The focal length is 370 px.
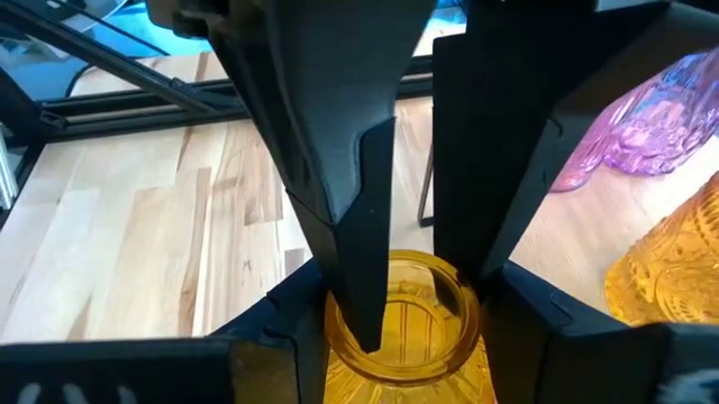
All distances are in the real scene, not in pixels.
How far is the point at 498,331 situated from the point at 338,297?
0.123ft

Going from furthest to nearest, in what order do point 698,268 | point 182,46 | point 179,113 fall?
point 182,46, point 179,113, point 698,268

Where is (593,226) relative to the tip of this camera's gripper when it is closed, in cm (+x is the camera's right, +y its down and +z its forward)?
(13.1, -0.4, 11.7)

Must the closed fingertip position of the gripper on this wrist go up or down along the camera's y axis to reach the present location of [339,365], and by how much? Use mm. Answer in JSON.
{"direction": "down", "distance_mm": 20}

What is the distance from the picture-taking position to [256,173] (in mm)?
450

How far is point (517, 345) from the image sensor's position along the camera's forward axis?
0.073 metres

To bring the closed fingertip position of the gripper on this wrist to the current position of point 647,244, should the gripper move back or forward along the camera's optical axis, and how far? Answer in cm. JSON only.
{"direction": "forward", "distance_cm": 6.4}

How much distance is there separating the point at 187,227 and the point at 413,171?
0.270 m

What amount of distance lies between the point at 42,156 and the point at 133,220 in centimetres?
19.1

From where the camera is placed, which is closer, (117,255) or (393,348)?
(393,348)

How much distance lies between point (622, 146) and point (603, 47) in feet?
0.704

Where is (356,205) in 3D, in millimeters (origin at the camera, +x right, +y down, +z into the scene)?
(-2, 0, 60)

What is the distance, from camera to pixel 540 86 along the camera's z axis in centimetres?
7.1

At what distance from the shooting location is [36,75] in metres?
0.496

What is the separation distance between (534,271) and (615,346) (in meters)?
0.174

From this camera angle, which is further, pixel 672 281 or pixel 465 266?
pixel 672 281

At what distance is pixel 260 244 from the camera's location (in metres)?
0.391

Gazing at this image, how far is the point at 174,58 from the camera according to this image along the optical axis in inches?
23.48

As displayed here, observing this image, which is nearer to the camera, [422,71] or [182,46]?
[422,71]

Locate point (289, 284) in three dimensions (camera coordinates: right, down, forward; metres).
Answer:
(-0.017, 0.018, 0.081)

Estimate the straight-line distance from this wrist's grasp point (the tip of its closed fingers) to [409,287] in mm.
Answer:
19

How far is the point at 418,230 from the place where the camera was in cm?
39.8

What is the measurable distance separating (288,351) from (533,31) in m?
0.076

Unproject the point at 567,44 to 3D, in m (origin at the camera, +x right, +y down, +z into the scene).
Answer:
(0.037, -0.029, 0.066)

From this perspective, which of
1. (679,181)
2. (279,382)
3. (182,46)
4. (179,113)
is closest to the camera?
(279,382)

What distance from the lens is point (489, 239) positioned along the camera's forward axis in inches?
3.26

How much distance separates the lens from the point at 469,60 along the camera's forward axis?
8.7 centimetres
